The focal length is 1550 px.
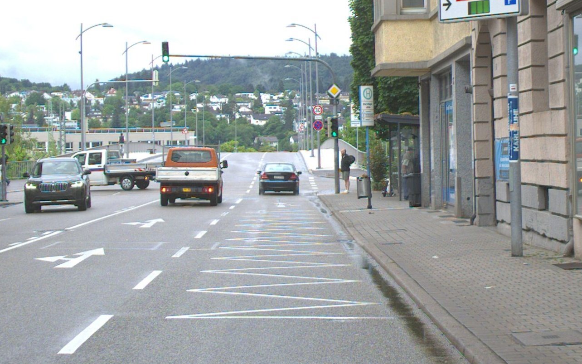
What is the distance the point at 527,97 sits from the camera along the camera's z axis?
24764mm

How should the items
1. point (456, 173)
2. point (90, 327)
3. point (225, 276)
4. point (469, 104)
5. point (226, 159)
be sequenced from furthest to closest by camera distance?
point (226, 159)
point (456, 173)
point (469, 104)
point (225, 276)
point (90, 327)

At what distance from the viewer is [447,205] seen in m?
39.0

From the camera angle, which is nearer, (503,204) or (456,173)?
(503,204)

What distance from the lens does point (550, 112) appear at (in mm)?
23181

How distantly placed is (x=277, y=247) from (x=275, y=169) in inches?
1461

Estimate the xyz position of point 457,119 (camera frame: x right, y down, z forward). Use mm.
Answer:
(4102, -1536, 38261)

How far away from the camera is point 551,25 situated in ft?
75.9

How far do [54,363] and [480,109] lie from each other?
74.0 ft

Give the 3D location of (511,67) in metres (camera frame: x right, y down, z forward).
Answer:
(3.82, -1.98, 26.89)

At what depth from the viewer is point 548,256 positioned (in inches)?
857

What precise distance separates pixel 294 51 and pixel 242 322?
161ft

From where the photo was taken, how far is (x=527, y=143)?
24.8 meters

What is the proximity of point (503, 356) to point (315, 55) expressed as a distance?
52204 mm

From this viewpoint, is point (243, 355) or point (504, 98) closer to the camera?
point (243, 355)

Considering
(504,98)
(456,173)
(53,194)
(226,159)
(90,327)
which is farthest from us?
(226,159)

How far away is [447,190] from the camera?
38.9 metres

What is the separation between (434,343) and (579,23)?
819 centimetres

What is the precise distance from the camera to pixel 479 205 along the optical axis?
3373cm

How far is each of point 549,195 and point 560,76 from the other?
5.82ft

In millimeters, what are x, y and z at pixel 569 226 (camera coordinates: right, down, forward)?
(3824, 609, 21285)

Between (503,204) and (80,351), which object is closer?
(80,351)

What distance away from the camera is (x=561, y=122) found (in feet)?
71.7
